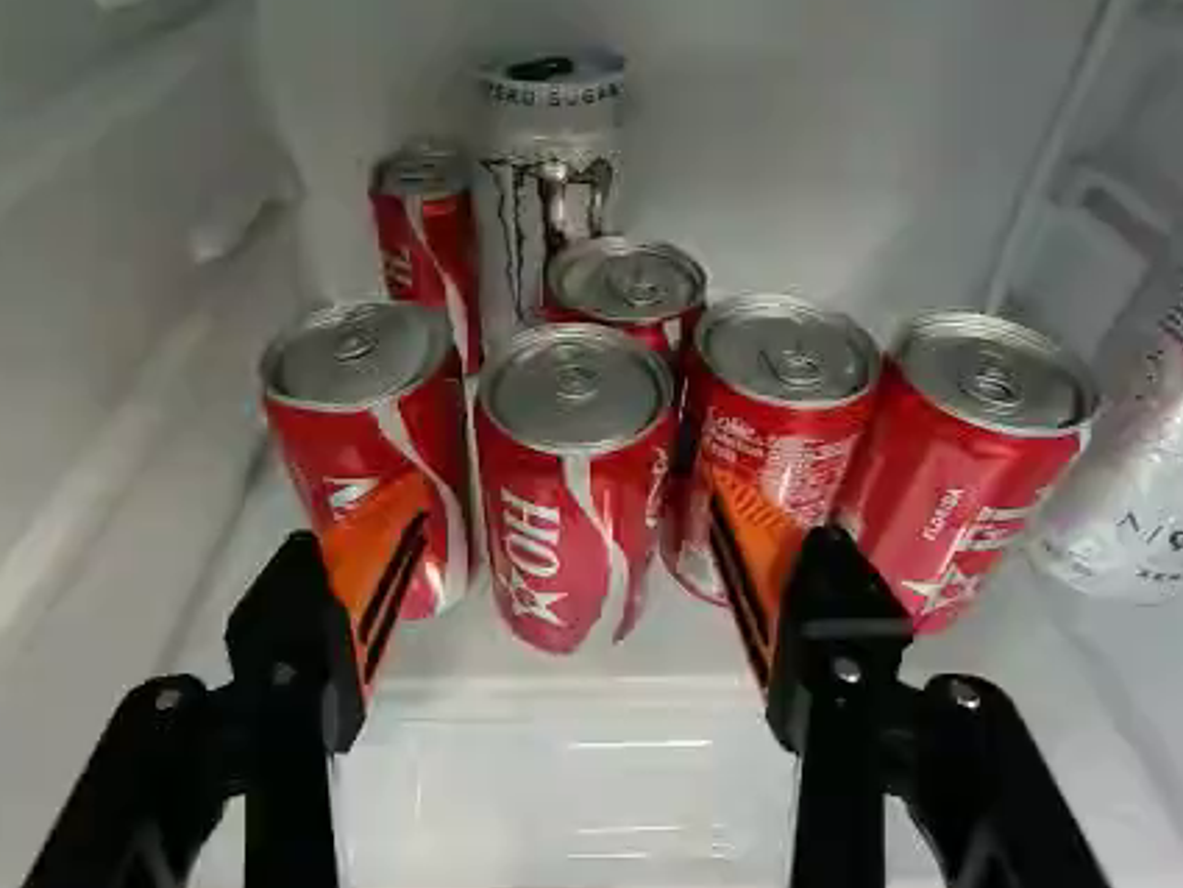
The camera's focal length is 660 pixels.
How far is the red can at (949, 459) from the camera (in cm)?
18.3
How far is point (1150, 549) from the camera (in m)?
0.22
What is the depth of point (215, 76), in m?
0.26
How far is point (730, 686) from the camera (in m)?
0.40
